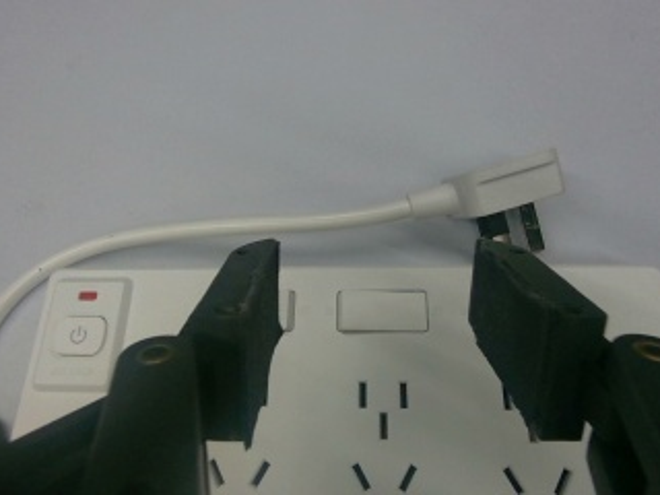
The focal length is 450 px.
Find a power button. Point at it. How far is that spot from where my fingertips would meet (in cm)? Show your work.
Where the fingertips would meet: at (370, 281), depth ≈ 11.2 cm
Power button: at (79, 335), depth ≈ 14.9 cm
Ahead = object depth − fingertip depth = 14.9 − 11.2 = 3.7 cm
Right of the fingertips ≈ -9.5 cm
Down from the fingertips ≈ 2.1 cm
Straight-line distance = √(ahead² + right² + down²) = √(3.7² + (-9.5)² + 2.1²) = 10.4 cm
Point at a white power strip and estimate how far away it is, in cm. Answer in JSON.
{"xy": [388, 417], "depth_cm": 13.5}
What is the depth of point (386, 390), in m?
0.137
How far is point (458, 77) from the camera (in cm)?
20.4
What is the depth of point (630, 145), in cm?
18.5
